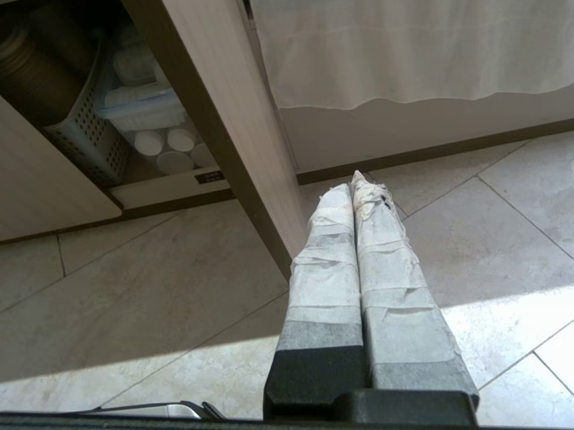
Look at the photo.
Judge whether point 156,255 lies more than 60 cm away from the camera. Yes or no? Yes.
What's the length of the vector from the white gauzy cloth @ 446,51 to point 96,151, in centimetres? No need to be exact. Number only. 75
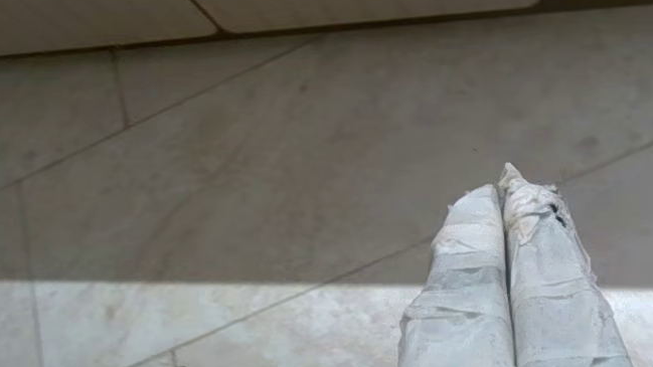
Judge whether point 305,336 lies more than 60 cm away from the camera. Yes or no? Yes.
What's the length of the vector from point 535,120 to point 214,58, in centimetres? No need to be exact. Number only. 48
